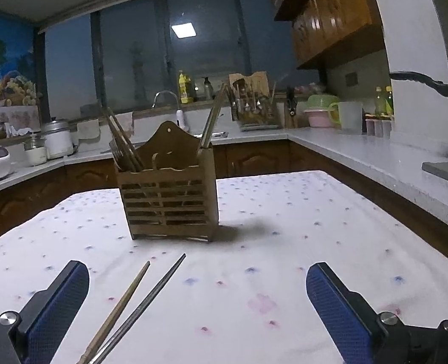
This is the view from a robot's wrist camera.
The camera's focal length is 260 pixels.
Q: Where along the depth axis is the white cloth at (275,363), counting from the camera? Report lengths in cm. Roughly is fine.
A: Approximately 17 centimeters
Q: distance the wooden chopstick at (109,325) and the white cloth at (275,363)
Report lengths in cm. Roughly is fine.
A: Approximately 16 centimeters
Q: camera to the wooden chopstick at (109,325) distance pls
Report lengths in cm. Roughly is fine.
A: Approximately 21 centimeters
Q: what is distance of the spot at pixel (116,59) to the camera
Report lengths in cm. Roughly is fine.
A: Approximately 204 centimeters
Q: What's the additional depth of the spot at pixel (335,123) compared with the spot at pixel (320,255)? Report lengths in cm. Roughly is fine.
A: Approximately 126 centimeters
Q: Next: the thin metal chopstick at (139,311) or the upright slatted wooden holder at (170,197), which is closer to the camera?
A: The thin metal chopstick
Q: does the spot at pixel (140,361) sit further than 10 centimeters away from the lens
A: Yes
